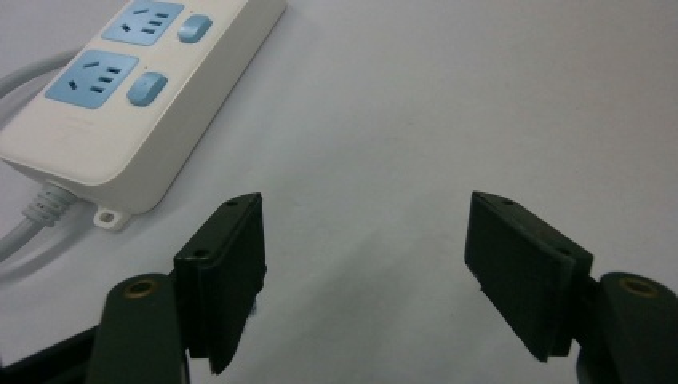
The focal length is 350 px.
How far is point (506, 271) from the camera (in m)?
0.081
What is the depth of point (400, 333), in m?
0.123
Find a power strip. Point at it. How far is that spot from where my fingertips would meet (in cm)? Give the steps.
Where the fingertips would meet: at (368, 215), depth: about 11.4 cm
Power strip: at (103, 138), depth: about 14.4 cm
Ahead = object depth - fingertip depth = 14.4 - 11.4 = 3.0 cm
Right of the fingertips: about -10.8 cm
Down from the fingertips: about -3.0 cm
Straight-line distance = sqrt(ahead^2 + right^2 + down^2) = sqrt(3.0^2 + (-10.8)^2 + (-3.0)^2) = 11.6 cm
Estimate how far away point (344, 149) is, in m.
0.165
